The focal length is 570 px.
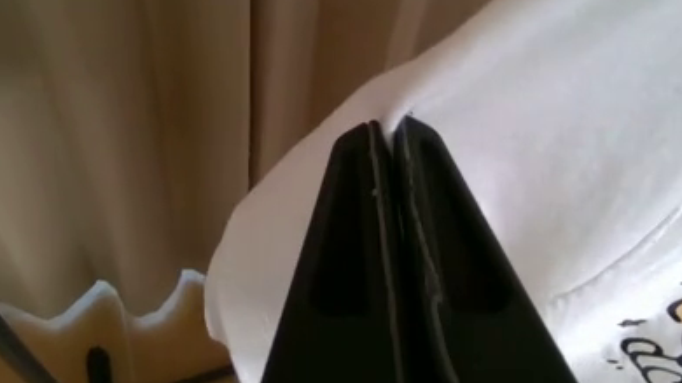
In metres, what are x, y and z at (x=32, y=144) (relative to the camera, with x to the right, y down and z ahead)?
(-0.424, -0.065, 0.776)

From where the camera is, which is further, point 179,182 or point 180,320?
point 180,320

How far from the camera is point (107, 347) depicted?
1.191m

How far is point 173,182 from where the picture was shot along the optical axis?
0.963 m

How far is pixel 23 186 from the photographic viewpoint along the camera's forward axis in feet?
2.730

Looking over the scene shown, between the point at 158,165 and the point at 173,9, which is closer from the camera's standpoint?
the point at 173,9

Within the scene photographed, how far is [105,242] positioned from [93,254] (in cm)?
10.1

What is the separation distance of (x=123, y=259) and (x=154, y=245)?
0.200 ft

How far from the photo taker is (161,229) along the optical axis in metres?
1.059

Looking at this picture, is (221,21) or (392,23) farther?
(392,23)

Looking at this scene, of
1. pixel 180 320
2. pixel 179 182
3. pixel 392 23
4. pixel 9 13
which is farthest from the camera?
pixel 180 320

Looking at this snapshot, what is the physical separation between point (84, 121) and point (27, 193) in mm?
198

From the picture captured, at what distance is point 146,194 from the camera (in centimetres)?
94.0

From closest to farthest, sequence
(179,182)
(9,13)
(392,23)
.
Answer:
(9,13) < (392,23) < (179,182)

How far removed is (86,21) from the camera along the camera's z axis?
62.9 cm

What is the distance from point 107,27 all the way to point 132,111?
15.2 cm

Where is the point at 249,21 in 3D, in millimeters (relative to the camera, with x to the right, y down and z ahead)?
(-109, -202, 667)

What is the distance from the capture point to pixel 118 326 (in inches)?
47.98

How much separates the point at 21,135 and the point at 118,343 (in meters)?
0.595

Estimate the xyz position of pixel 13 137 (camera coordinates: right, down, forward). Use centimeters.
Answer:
(-43.5, -7.3, 75.0)

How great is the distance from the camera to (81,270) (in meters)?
1.132

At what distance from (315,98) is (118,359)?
0.701 m

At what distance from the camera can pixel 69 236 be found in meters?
1.007
